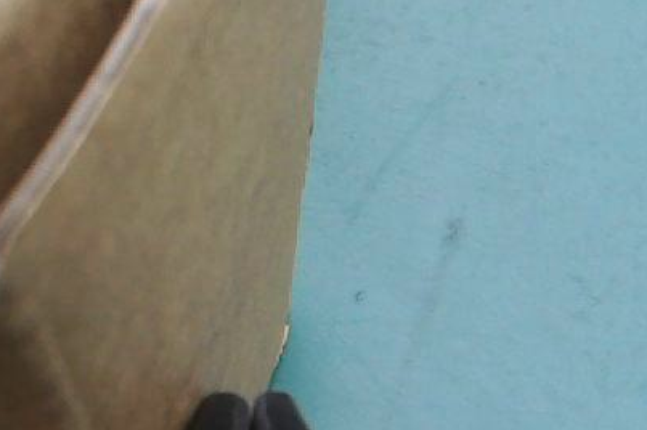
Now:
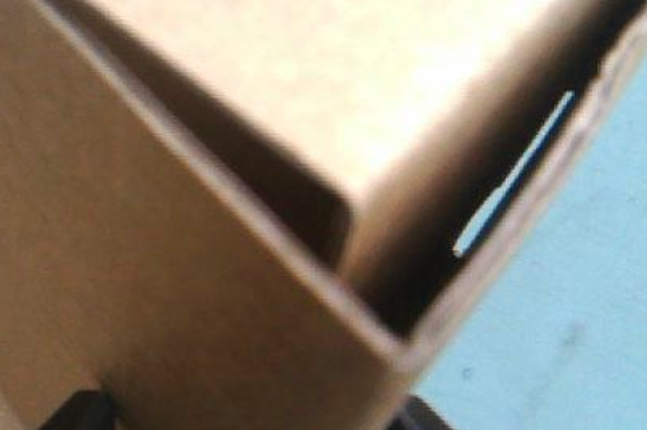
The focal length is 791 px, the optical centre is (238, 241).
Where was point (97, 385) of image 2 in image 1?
moved
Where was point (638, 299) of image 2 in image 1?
[507, 177]
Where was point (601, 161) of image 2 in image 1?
[444, 53]
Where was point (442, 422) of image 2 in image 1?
on the gripper
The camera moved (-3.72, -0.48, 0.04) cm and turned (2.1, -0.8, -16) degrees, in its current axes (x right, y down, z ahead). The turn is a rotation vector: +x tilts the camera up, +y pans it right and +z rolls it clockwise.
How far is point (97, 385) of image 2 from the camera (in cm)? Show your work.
Match in image 1: it moved, so can't triangulate
Depth by eye ≈ 12.9 cm
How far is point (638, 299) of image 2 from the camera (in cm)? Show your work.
Match in image 1: (507, 177)
Lens distortion: small
Corrected for the turn = (507, 177) rotated by (-2.1, 0.8, 16) degrees = (522, 284)
Shift in x = 522 - 638 = -116 px
Pixels from centre = 522 - 238 = 284 px
Depth = (focal length × move right - pixels from centre × move ahead) / shift = (791 × (-3.72) - 284 × 0.04) / (-116) = (-2942.52 - 11.36) / (-116) = -2953.88 / (-116) = 25.5 cm
